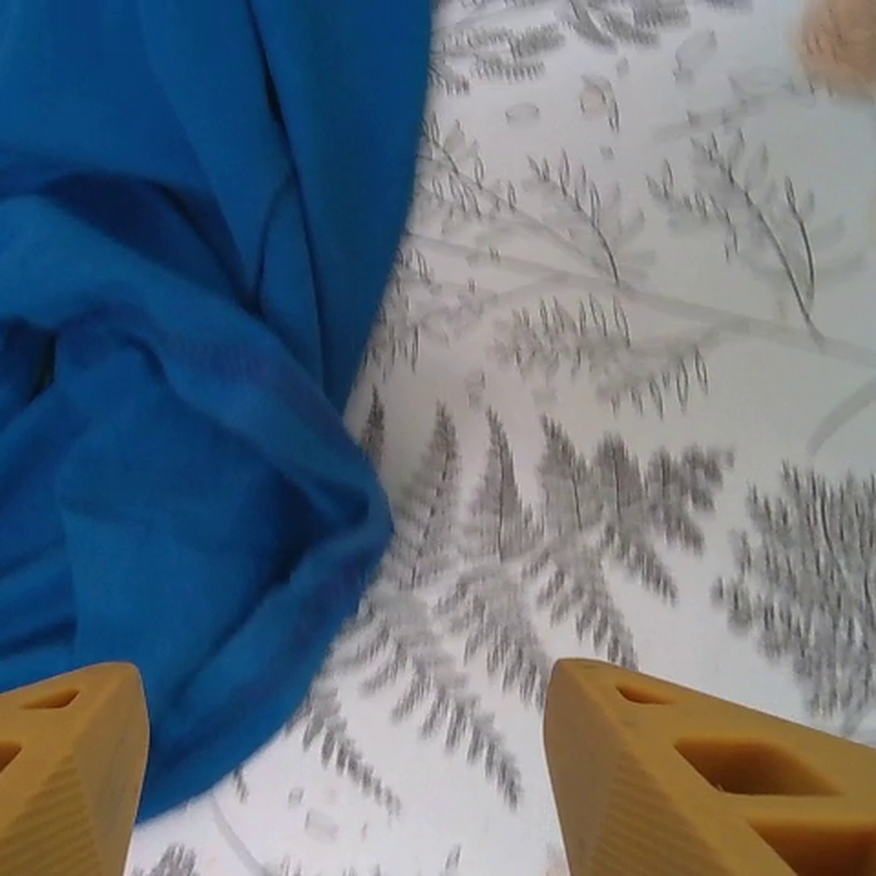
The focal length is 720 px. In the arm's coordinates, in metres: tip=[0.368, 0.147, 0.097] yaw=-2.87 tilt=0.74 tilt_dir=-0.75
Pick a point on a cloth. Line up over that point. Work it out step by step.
Cloth: at (134, 201)
Where the gripper would land: (499, 630)
Error right in the picture: about -0.090 m
Error up in the picture: about 0.114 m
Picture right, in the arm's axes = (cos(yaw), sin(yaw)) = (cos(-2.87), sin(-2.87)) = (-0.963, -0.268)
Picture up, in the arm's axes = (-sin(yaw), cos(yaw)) = (0.268, -0.963)
Move = error right * picture right + error up * picture up = -0.090 * (-0.963, -0.268) + 0.114 * (0.268, -0.963) = (0.117, -0.086) m
New position = tip + move = (0.368, 0.147) + (0.117, -0.086) = (0.485, 0.061) m
Length of the move = sqrt(0.117^2 + (-0.086)^2) = 0.145 m
Lined up already (within 0.02 m)? 0.145 >= 0.02, so no
